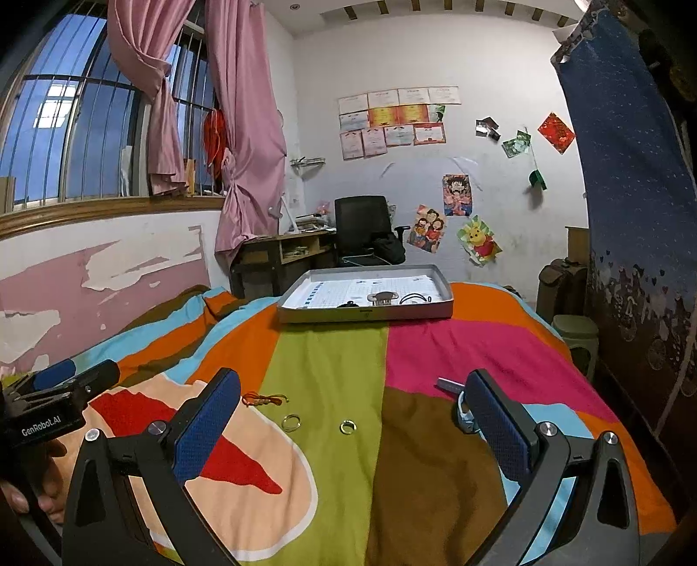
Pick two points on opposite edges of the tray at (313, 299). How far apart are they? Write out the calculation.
Real size ≈ 36.2 cm
Edges: (281, 296), (450, 290)
Size in the image = √((450 − 281)² + (296 − 290)²) = 169 px
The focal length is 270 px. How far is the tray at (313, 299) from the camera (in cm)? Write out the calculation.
Distance from the camera = focal length × real size ÷ size in the image = 270 × 36.2 ÷ 169 = 57.8 cm
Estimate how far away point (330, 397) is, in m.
0.383
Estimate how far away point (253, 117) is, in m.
1.468
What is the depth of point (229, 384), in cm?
9.5
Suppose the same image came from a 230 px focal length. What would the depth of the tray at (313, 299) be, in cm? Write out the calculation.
Distance from the camera = focal length × real size ÷ size in the image = 230 × 36.2 ÷ 169 = 49.3 cm
